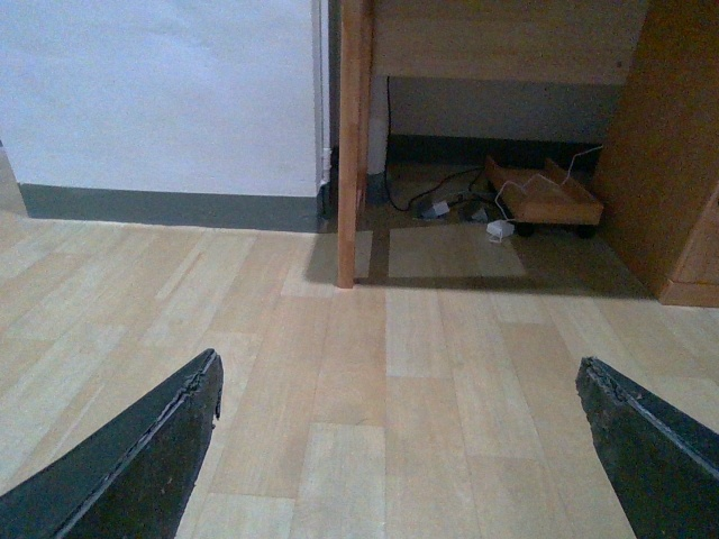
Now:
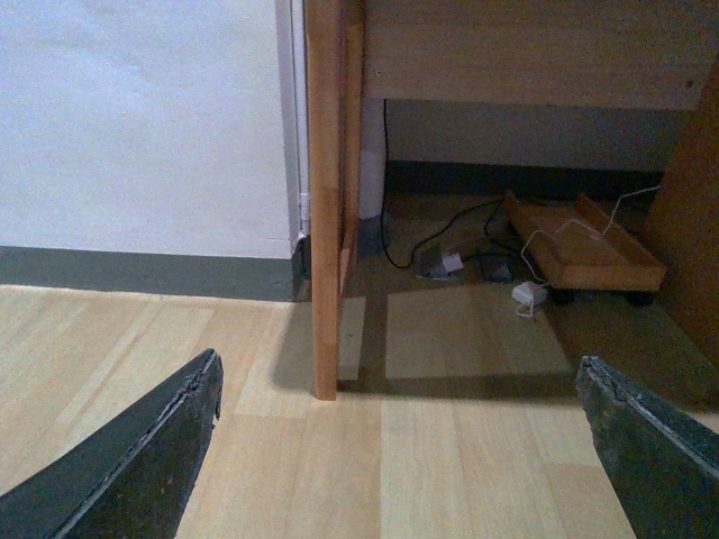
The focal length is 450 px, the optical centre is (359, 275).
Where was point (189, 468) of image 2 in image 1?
on the gripper
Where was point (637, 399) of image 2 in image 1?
on the gripper
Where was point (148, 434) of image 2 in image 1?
on the gripper
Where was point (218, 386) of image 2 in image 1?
on the gripper
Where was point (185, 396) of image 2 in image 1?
on the gripper
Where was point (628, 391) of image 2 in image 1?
on the gripper
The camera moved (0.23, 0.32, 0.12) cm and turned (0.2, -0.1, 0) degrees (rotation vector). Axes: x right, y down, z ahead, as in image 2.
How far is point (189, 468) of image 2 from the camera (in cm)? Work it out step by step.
In image 1: it moves with the camera, so can't triangulate
Depth ≈ 8.6 cm
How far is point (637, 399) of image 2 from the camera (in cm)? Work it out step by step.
In image 1: it moves with the camera, so can't triangulate
Depth ≈ 8.3 cm
